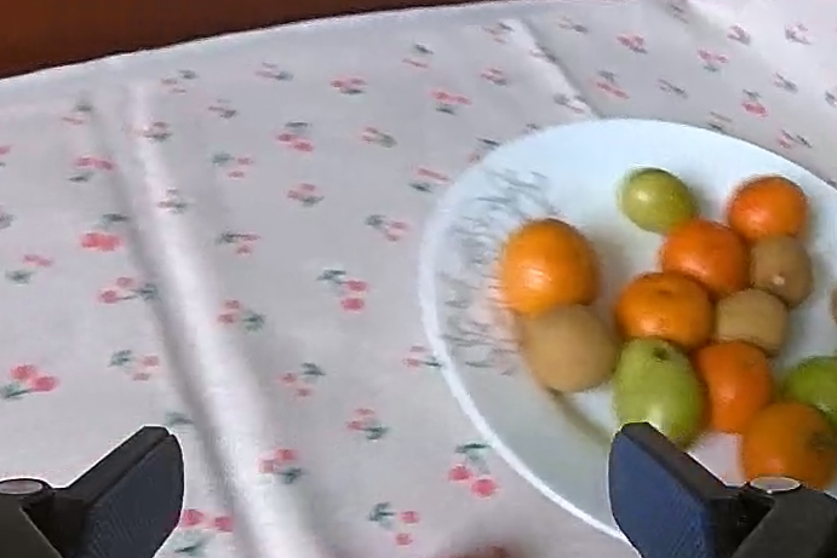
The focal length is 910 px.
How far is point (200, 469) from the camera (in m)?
0.248
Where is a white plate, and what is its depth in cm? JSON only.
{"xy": [562, 171], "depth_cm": 34.4}
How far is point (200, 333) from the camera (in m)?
0.282
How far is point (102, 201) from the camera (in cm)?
31.7
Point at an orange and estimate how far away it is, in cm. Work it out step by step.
Pixel: (549, 264)
Edge pixels: (496, 276), (594, 254)
Size in pixels = sqrt((594 - 496)^2 + (276 - 254)^2) = 100 px
Physical size ≈ 3.2 cm
Depth = focal length * physical size / size in pixels = 910 * 3.2 / 100 = 29.1 cm
